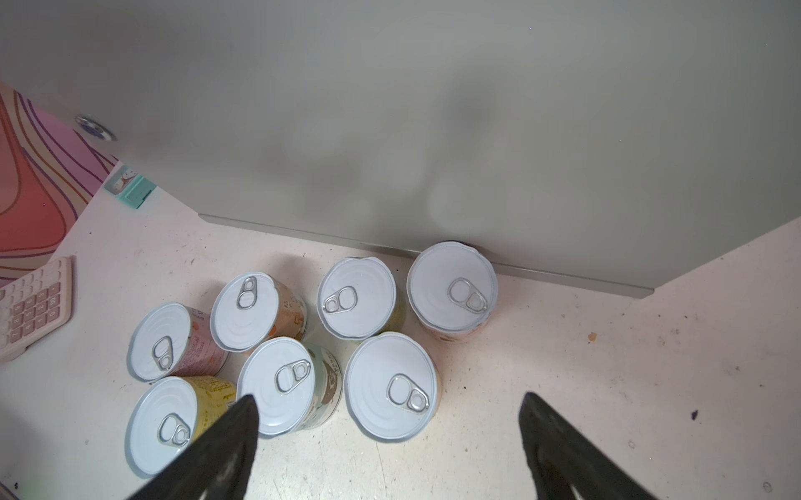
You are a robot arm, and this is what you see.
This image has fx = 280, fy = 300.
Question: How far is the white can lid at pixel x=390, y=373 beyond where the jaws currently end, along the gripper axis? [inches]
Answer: 3.7

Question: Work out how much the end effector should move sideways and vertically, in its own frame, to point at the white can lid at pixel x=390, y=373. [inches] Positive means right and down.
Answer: (0.3, 3.7)

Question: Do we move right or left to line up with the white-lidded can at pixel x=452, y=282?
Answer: right

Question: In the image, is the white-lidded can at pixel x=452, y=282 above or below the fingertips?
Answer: Above

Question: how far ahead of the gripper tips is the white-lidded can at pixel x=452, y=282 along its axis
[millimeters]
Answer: 139

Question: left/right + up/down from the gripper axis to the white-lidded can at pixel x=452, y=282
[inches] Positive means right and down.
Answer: (2.4, 1.7)

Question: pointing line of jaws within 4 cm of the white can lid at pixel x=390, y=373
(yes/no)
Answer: No

